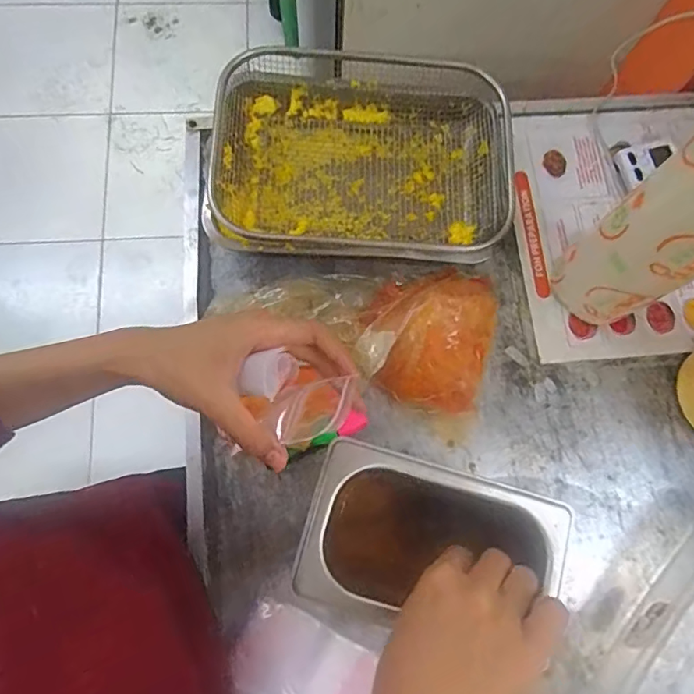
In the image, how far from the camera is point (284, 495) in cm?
48.2

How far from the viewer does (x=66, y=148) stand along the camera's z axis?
4.841 feet

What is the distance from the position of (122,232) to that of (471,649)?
1.404 meters

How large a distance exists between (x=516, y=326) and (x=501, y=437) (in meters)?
0.117

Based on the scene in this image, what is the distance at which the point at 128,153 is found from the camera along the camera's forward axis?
1.468 metres

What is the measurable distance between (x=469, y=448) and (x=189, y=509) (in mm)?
272

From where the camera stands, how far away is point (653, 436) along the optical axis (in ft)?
1.694

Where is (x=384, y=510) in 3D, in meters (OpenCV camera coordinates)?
(0.034, 0.149, 0.470)

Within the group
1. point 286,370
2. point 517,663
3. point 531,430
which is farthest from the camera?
point 531,430

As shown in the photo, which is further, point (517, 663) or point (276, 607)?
point (276, 607)

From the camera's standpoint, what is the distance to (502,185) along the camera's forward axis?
0.518 meters

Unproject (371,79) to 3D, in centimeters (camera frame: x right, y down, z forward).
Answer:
(2.6, -28.2, 54.4)

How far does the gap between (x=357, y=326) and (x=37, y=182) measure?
1466mm

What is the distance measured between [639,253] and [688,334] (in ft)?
0.619

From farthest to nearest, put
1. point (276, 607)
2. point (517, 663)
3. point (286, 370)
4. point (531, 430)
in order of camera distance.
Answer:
point (531, 430), point (276, 607), point (286, 370), point (517, 663)

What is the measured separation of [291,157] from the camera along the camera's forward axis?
0.563 m

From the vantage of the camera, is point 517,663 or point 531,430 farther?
point 531,430

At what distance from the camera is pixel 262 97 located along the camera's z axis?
54.4cm

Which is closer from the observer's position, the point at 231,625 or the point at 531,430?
the point at 231,625

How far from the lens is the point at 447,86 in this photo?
0.555 meters

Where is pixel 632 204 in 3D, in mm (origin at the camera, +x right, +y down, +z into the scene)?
(228, -113, 411)

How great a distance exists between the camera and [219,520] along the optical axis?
476 millimetres

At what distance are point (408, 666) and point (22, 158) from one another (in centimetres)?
170.8
